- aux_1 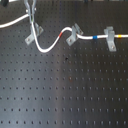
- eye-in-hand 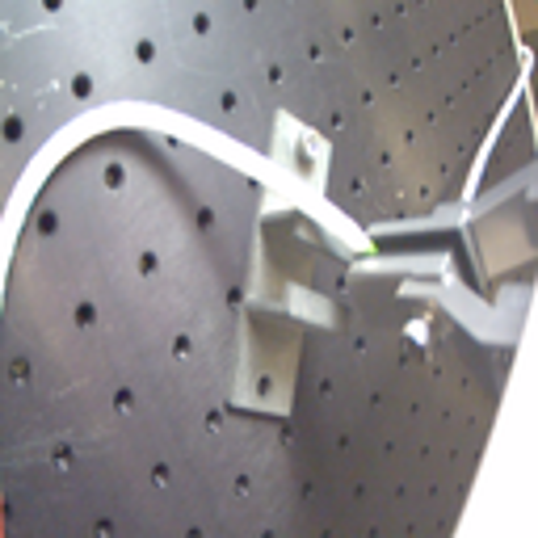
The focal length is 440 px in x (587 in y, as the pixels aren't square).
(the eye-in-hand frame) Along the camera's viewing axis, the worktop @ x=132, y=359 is 13.9 centimeters out.
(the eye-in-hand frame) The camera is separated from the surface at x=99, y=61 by 13.0 centimeters.
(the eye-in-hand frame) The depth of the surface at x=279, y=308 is 14.5 centimeters.
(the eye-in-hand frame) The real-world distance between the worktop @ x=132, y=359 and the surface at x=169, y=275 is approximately 2.5 centimeters.
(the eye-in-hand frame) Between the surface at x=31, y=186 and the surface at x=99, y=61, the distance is 3.9 centimeters.
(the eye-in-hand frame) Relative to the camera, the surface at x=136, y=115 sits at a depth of 13.1 centimeters.
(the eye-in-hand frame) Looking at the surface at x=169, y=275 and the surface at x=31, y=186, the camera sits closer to the surface at x=31, y=186.
